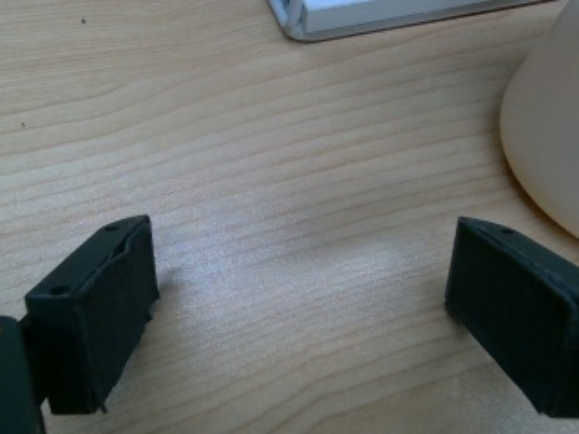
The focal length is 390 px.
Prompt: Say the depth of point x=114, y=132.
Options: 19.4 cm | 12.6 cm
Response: 12.6 cm

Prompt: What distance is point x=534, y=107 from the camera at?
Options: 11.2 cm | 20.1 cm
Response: 11.2 cm

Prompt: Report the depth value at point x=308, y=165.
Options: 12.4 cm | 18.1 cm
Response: 12.4 cm

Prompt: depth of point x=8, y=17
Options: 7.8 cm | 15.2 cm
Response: 15.2 cm

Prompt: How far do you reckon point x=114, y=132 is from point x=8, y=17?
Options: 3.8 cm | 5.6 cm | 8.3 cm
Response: 8.3 cm

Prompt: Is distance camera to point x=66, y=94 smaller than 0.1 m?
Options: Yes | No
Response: No

